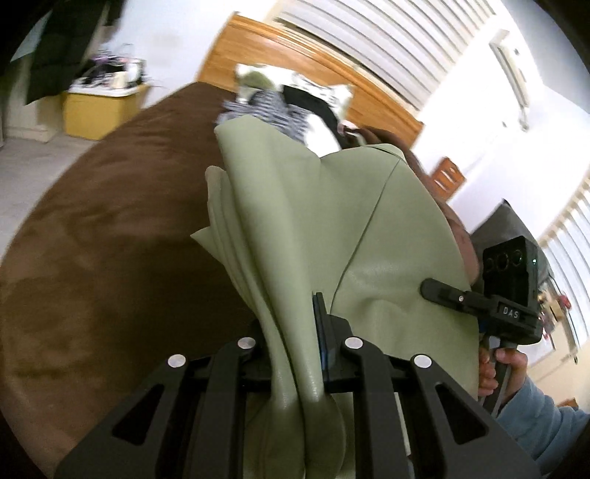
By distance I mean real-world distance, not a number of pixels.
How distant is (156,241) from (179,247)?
0.038m

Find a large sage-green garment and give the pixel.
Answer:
(332,228)

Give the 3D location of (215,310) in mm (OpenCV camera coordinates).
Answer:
(-106, 87, 277)

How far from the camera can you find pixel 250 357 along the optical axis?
75 millimetres

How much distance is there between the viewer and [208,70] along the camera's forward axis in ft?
2.883

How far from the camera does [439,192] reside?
71.12 inches

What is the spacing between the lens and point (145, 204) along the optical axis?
31.2 centimetres

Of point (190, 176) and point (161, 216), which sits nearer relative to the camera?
point (161, 216)

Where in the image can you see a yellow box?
(99, 111)

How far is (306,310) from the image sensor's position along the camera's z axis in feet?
0.273

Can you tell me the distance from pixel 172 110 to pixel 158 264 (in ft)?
1.920

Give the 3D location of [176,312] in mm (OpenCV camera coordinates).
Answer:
(-148, 84, 244)

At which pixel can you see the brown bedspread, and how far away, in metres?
(110,228), 0.247 metres

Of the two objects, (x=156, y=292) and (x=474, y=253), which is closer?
(x=156, y=292)

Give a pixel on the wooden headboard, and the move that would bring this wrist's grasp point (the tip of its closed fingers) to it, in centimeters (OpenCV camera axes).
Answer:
(313, 70), offset (9.8, -100.0, 85.9)

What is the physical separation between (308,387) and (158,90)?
1.616 m

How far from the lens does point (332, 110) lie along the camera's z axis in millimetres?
1072

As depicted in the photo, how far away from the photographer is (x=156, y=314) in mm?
225

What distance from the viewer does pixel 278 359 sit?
7.2cm

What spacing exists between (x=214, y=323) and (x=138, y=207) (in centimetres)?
22.4

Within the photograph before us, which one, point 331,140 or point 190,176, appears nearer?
point 190,176
